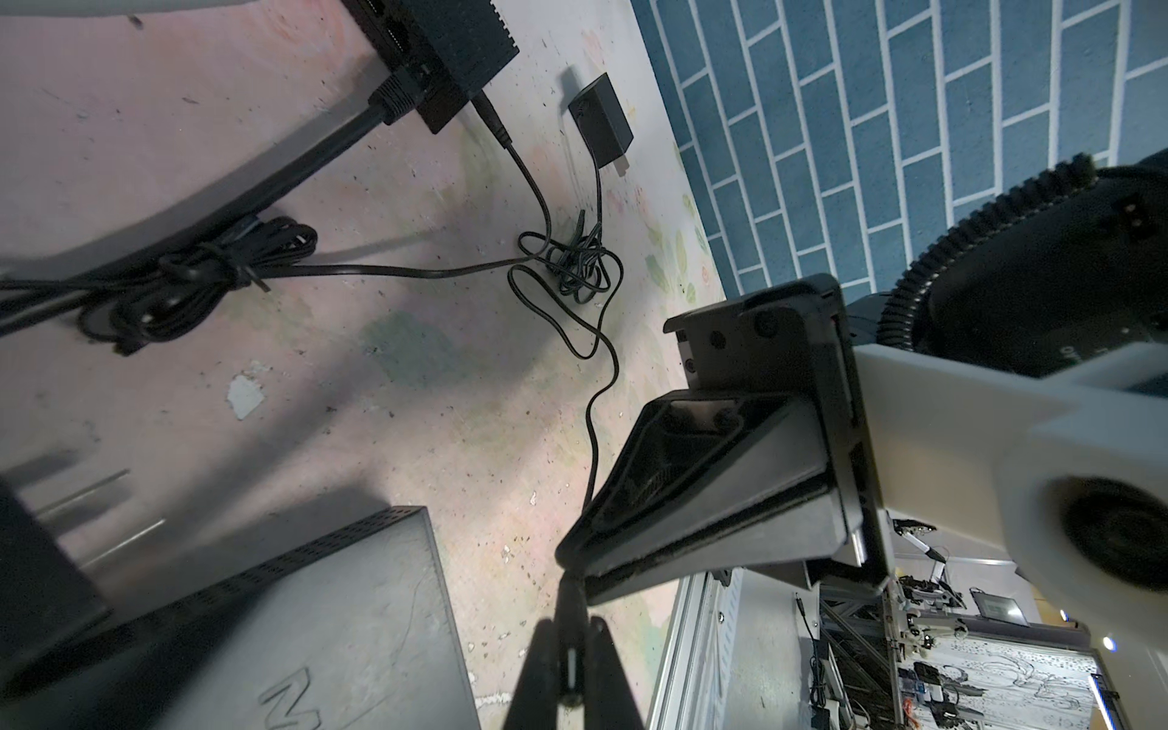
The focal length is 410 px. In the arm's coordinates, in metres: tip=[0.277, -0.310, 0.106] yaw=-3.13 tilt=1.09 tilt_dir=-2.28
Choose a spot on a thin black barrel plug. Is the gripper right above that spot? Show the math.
Thin black barrel plug: at (570, 594)
Going straight down, the gripper lands at: (394, 597)
Offset right in the picture ≈ 0.004 m
Offset up in the picture ≈ 0.007 m
Picture right, in the arm's axes = (cos(yaw), sin(yaw)) = (cos(-3.13), sin(-3.13)) = (-1.000, -0.012)
Picture up, in the arm's axes = (-sin(yaw), cos(yaw)) = (0.012, -1.000)
Move = offset right × picture right + offset up × picture up = 0.004 × (-1.000, -0.012) + 0.007 × (0.012, -1.000) = (-0.004, -0.007) m
Target = tip + move = (0.277, -0.310) + (-0.004, -0.007) = (0.273, -0.317) m
Length of the move = √((-0.004)² + (-0.007)²) = 0.008 m
Lined up (within 0.02 m)? 0.008 < 0.02, so yes
